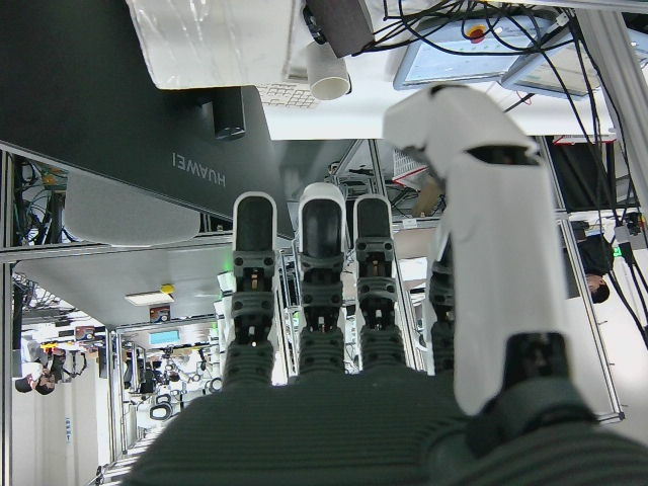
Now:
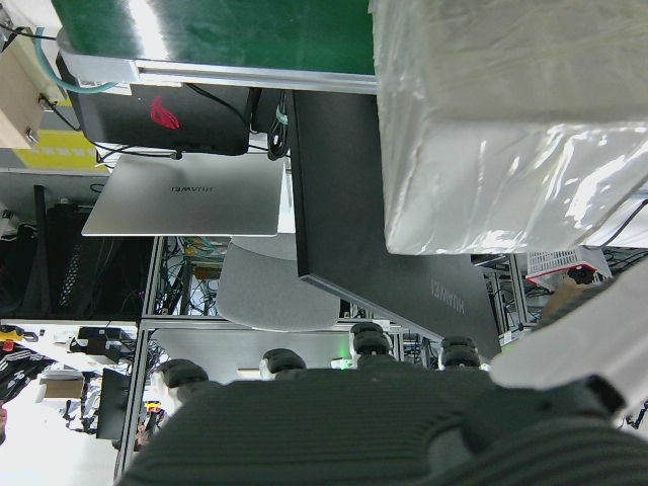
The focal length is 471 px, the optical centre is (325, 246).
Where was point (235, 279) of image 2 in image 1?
[83, 198]
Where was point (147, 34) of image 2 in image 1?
out of view
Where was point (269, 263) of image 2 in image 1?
hidden
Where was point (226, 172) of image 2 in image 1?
hidden
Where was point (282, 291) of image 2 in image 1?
[137, 206]
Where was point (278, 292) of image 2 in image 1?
[133, 207]
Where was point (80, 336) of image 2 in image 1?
out of view
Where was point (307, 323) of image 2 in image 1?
[167, 235]
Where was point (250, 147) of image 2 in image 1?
hidden
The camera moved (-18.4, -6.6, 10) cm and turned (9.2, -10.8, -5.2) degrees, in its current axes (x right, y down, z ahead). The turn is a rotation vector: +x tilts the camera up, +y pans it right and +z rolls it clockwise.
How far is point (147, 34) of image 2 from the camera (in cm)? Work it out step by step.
Same point in image 1: out of view, so can't triangulate
Estimated depth ≈ 31.3 cm
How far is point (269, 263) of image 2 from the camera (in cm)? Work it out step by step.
Same point in image 1: hidden, so can't triangulate
Estimated depth ≈ 162.8 cm
